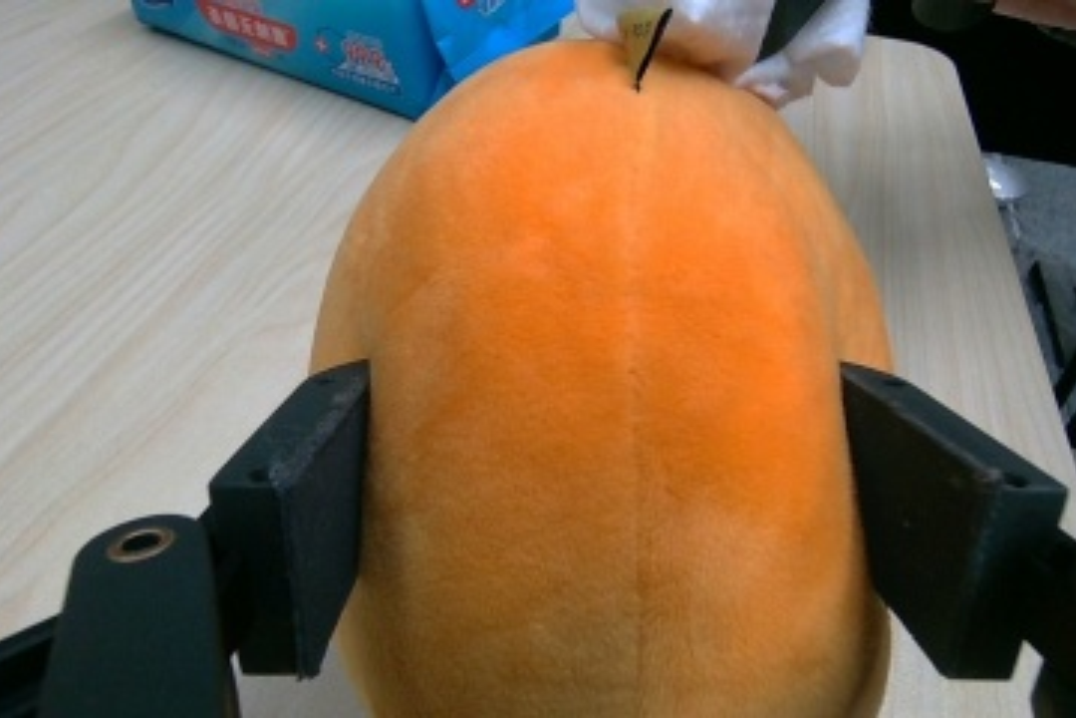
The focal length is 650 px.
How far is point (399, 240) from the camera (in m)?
0.081
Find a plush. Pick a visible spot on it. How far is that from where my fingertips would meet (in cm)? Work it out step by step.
Where the fingertips would meet: pixel (596, 402), depth: about 11.4 cm
Plush: pixel (599, 300), depth: about 7.0 cm
Ahead = object depth - fingertip depth = 7.0 - 11.4 = -4.4 cm
Right of the fingertips: about -0.3 cm
Down from the fingertips: about -1.4 cm
Straight-line distance = sqrt(ahead^2 + right^2 + down^2) = sqrt((-4.4)^2 + (-0.3)^2 + (-1.4)^2) = 4.6 cm
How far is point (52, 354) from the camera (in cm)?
20.0
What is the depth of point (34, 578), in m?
0.155
